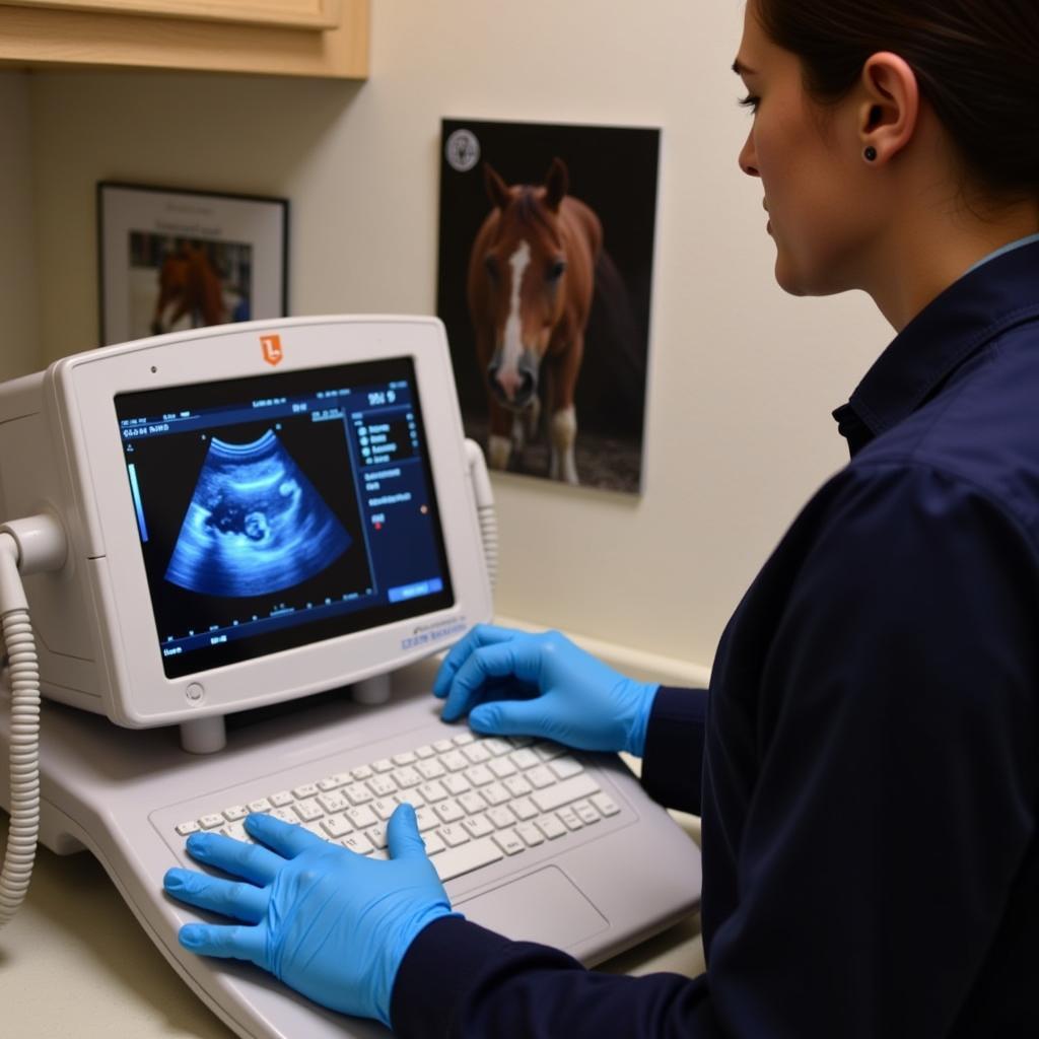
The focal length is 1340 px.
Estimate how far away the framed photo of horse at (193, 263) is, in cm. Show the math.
Opposite edges: (98, 263), (288, 263)
True span ≈ 22.4 cm
Apparent span = 288 - 98 = 190 px
Depth = focal length * true span / apparent span = 1340 * 22.4 / 190 = 158.0 cm
